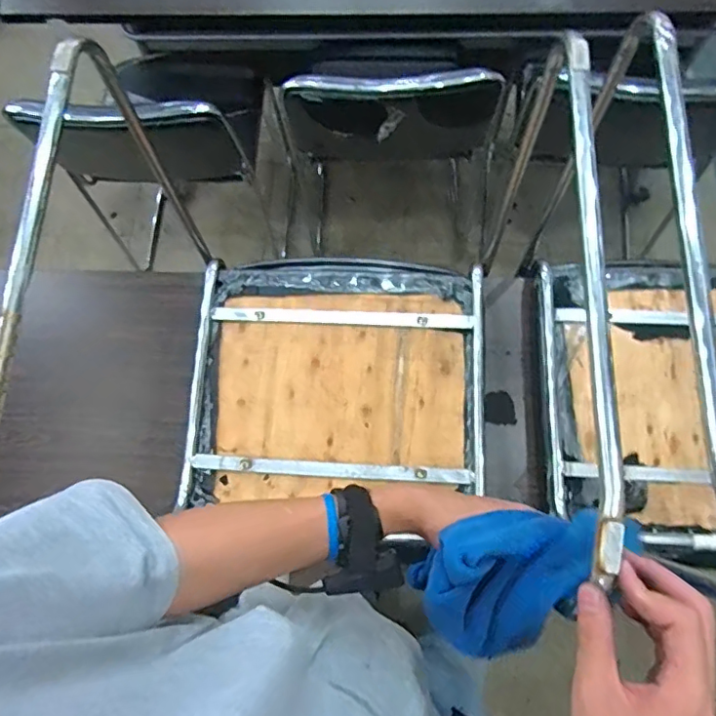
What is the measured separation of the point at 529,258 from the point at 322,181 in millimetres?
1060

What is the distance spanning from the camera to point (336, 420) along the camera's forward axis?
2.577 ft

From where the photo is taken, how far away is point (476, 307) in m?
0.82

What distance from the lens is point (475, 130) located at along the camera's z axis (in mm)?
1372

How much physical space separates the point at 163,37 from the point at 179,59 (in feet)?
0.20

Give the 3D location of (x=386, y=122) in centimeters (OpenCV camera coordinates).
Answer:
(6.0, -48.8, 112.8)

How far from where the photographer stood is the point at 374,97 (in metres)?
1.09

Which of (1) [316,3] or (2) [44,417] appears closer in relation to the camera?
(2) [44,417]

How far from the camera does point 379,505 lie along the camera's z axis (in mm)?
465

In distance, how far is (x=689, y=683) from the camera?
0.30 metres

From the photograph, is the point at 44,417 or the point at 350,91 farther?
the point at 350,91

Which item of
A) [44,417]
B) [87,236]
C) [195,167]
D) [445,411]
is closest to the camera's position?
[445,411]

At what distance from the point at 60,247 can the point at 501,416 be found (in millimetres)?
1451

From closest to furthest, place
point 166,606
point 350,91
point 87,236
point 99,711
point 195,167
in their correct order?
point 99,711 < point 166,606 < point 350,91 < point 195,167 < point 87,236

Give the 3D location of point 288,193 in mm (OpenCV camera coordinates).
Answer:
(-230, -543, 1797)

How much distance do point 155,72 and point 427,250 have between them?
0.96 metres

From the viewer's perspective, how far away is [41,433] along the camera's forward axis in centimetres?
85.4

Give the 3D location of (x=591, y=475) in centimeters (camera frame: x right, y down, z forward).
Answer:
(31.1, 15.7, 72.5)

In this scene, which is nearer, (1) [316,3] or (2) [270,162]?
(1) [316,3]

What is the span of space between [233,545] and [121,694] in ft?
0.49

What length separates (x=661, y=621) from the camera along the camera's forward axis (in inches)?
12.36

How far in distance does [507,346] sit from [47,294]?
2.417 feet

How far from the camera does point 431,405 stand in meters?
0.78
